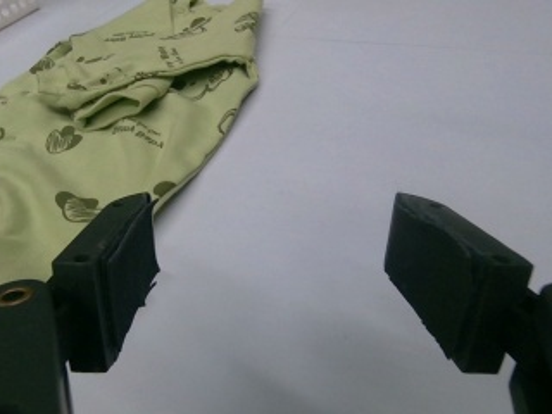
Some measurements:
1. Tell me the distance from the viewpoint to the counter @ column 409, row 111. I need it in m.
0.250 m
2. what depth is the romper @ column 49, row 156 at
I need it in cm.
24.9 cm
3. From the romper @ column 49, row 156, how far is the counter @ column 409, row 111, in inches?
9.7 in
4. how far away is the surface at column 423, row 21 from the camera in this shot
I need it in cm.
33.3 cm
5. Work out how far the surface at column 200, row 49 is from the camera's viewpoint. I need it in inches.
12.4 in
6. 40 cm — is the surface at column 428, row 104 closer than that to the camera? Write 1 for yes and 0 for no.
1
